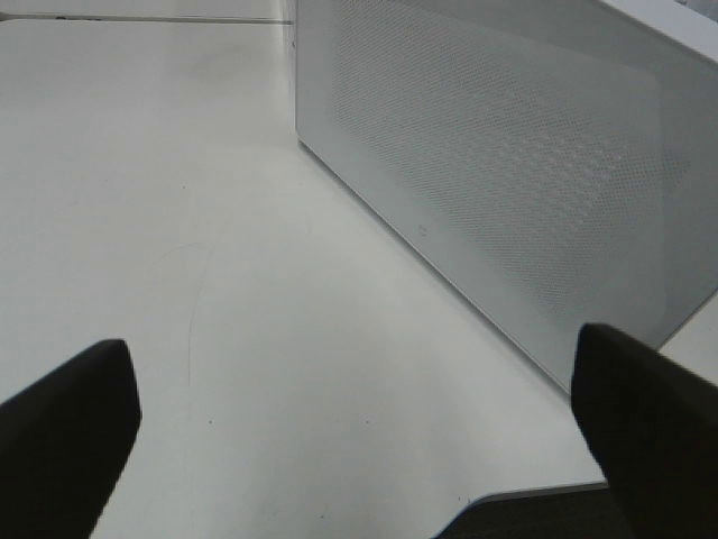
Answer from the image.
The front-to-back separation from the surface at (592,106) back to the surface at (311,228) is 22 cm.
The scene depth at the surface at (690,81) is 23 cm.
The z-distance from the camera to the surface at (163,290) is 43 cm.
From the look of it, the surface at (614,129) is 27 cm from the camera.
